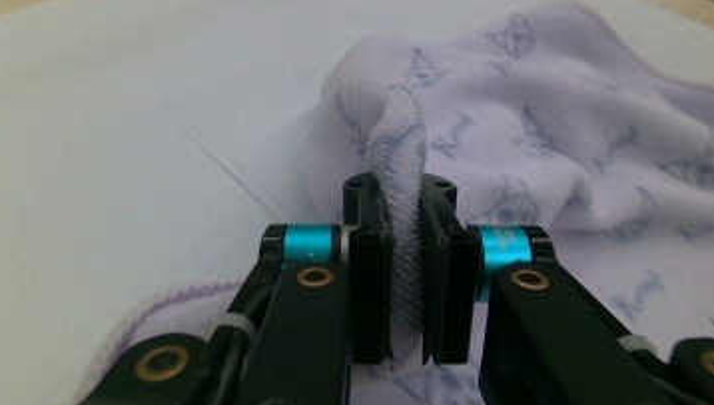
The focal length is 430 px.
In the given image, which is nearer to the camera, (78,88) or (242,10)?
(78,88)

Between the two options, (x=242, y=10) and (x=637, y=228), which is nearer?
(x=637, y=228)

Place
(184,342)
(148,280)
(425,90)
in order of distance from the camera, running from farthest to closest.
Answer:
1. (425,90)
2. (148,280)
3. (184,342)

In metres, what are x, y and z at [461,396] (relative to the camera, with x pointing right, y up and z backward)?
(0.034, -0.062, -0.142)

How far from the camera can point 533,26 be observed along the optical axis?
0.24 metres

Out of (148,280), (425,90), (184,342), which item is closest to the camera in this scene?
(184,342)

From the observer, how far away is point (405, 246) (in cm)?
9.4

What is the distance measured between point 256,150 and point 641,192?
0.17 metres

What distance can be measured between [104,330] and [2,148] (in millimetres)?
100

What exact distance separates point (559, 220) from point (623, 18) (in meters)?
0.21

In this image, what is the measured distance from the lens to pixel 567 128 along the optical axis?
7.40 inches

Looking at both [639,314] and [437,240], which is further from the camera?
[639,314]

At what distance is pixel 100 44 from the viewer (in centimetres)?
22.5

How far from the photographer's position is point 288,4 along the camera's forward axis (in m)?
0.26

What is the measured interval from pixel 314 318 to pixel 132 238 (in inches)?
4.96

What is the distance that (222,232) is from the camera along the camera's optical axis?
0.17 meters

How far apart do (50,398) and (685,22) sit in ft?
1.36

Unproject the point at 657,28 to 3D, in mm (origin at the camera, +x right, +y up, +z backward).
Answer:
(208, 120, -296)

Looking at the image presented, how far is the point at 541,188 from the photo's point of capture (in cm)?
16.2

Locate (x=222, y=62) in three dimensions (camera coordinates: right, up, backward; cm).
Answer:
(-7.1, 7.4, -22.6)

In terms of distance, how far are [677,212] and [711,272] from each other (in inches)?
1.06

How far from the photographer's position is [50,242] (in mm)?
157

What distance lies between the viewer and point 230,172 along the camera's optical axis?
0.605 ft
